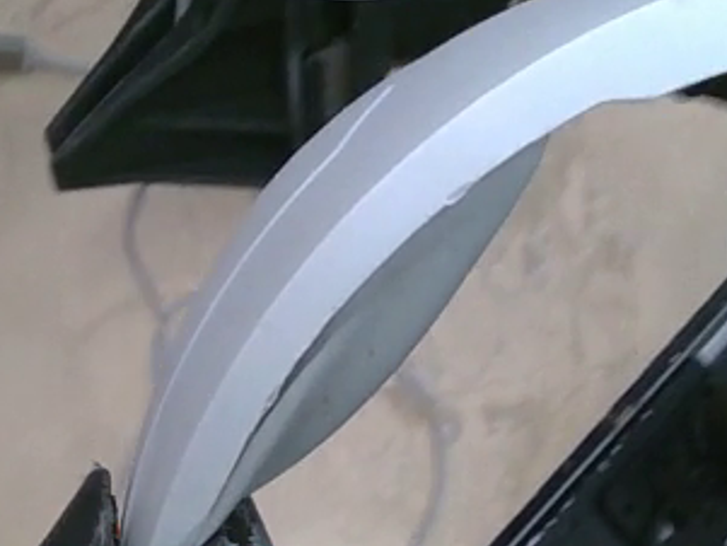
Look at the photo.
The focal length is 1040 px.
Can you estimate how far the spot at pixel column 131, row 88 is from the spot at pixel column 578, row 235, in metres? Leave out the unit.

0.403

Can you estimate how far the spot at pixel column 501, row 436 is from the spot at pixel column 554, row 433, in metres? Leave out the unit.

0.035

Can you estimate how far the spot at pixel column 636, row 440 is from the spot at pixel column 621, row 20, in metres? Leave out the unit.

0.535

